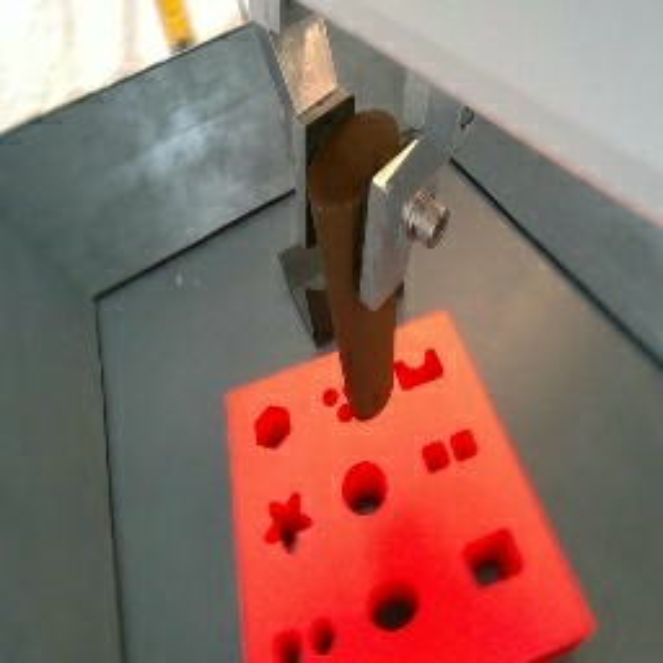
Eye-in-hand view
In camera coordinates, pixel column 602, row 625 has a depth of 302mm.
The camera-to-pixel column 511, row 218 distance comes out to 533mm.
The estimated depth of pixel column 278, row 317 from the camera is 510mm.
